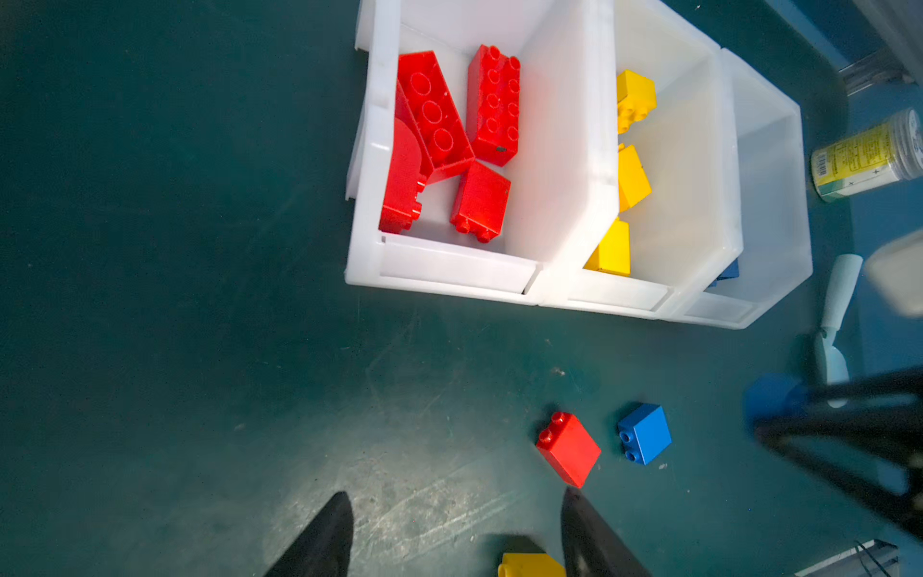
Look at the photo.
Operator: would the small red lego at (565, 443) be more than 8 centimetres across
Robot: no
Operator: What distance is the yellow brick at (632, 177) from the camera at? No need to be exact. Spell it out.
Robot: twenty-five centimetres
Operator: Which of these is closer to the viewer: the small red lego at (565, 443) or the blue brick at (645, 437)?
Robot: the small red lego
